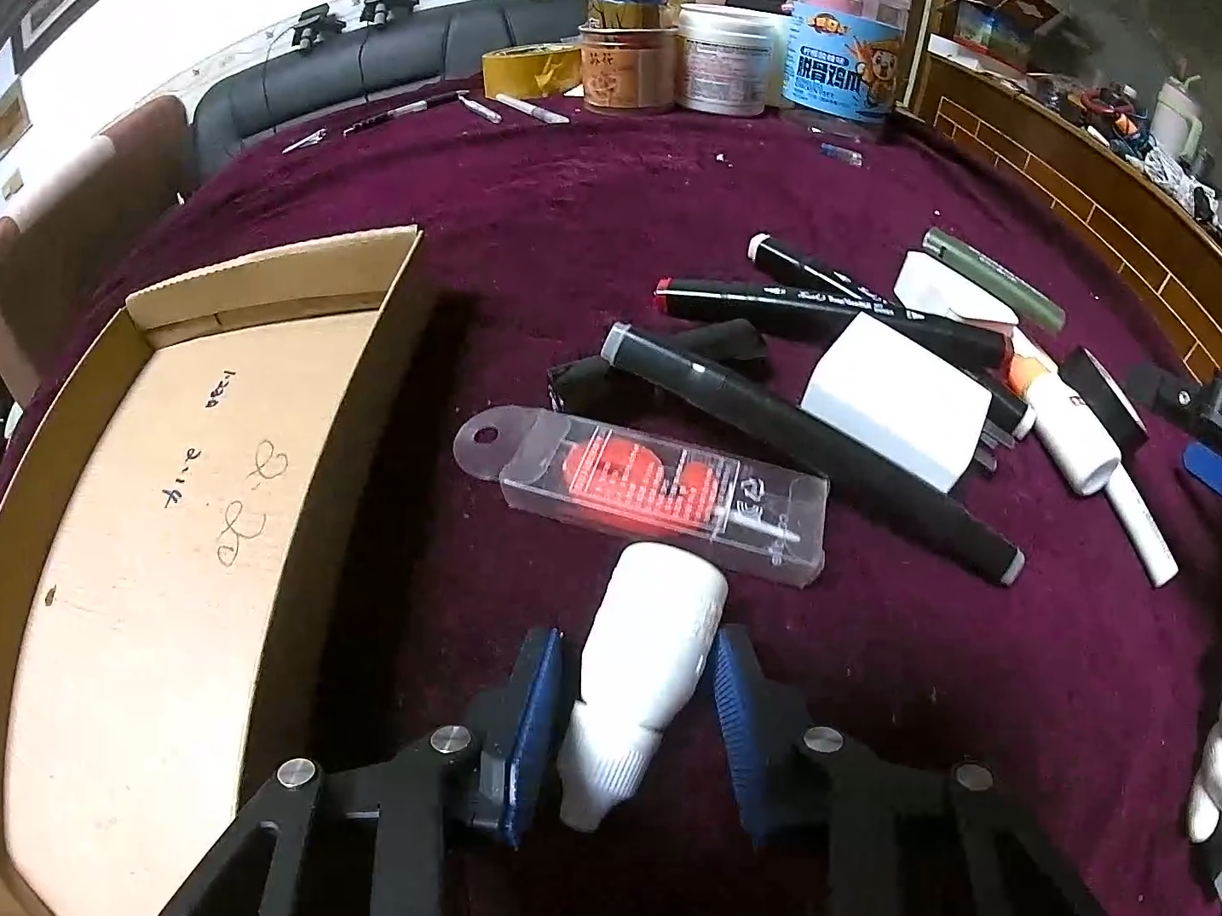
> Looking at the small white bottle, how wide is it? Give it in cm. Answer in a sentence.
The physical width of the small white bottle comes out to 2.3 cm.
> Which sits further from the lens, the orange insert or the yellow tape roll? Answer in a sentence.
Looking at the yellow tape roll and the orange insert, the one further back is the yellow tape roll.
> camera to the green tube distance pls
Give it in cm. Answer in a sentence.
The green tube appears at a camera distance of 17.8 cm.
